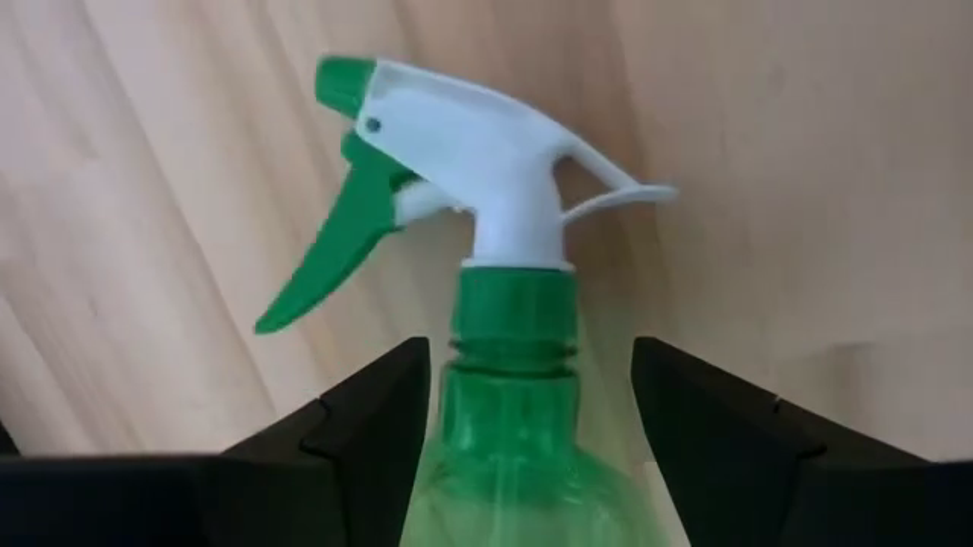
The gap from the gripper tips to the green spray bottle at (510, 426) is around 15mm.
